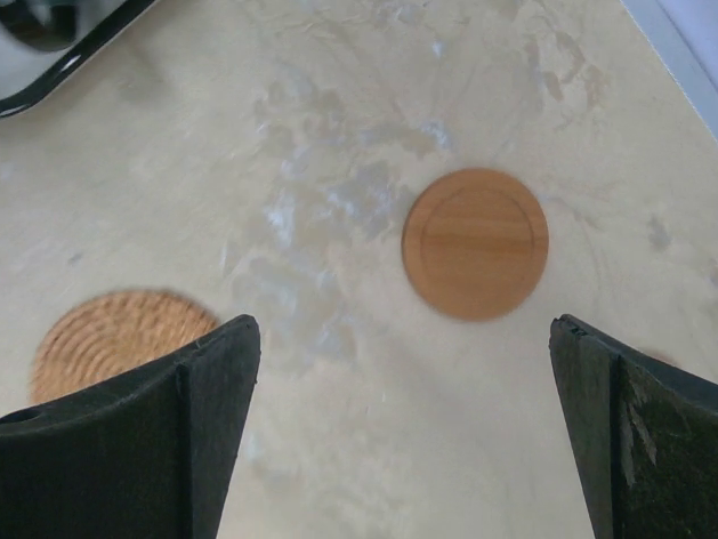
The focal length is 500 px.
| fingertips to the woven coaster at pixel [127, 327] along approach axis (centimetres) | 6.2 |
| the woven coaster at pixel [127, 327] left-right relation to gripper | left |
